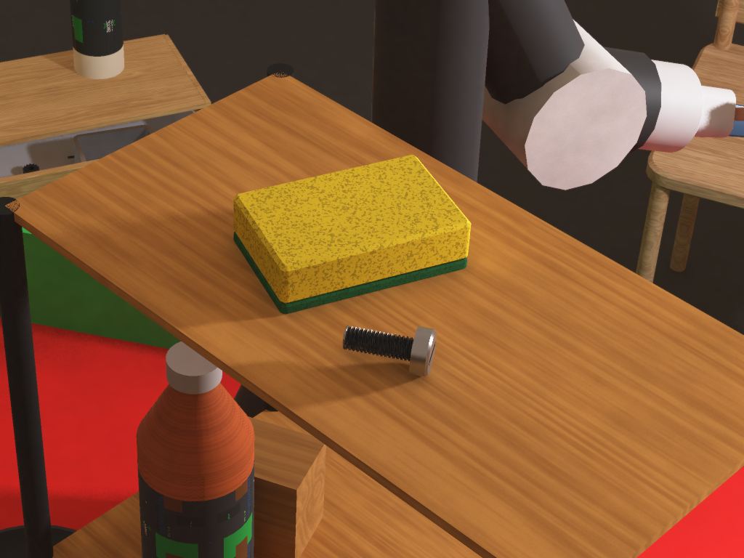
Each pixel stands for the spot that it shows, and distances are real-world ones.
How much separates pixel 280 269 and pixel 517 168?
2.541m

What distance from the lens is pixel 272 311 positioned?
84.6 centimetres

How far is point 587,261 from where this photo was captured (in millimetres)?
889

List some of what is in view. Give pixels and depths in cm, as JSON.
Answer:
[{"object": "bolt", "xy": [395, 346], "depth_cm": 80.9}]

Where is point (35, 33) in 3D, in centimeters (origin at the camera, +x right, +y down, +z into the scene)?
(-70.6, -51.6, 364.4)

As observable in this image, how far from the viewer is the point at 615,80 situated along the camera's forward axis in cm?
115.6

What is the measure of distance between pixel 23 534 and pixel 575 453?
725 mm

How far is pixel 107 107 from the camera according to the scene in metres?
2.570

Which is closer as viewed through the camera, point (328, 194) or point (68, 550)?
point (328, 194)

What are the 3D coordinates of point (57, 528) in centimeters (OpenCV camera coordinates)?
(-25.1, 19.9, 138.7)

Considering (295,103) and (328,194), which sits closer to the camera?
(328,194)

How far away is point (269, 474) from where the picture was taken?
103.8 cm

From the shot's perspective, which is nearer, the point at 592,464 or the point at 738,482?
the point at 592,464

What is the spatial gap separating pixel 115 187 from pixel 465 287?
196 mm

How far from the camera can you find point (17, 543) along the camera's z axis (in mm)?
1390

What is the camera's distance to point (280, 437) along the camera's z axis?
106.3 cm

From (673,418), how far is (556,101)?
0.390 meters

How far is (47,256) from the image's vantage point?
5.239 feet
